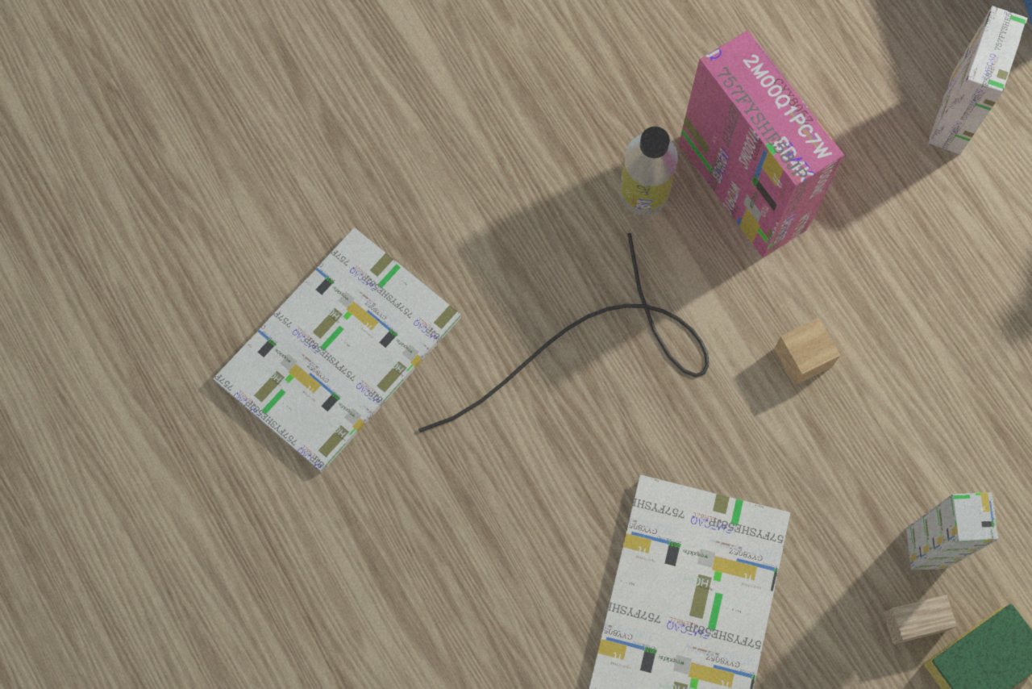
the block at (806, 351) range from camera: 1.64 metres
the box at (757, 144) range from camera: 1.55 metres
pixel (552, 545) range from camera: 1.63 metres
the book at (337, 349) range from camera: 1.68 metres
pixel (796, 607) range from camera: 1.61 metres
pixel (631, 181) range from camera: 1.67 metres
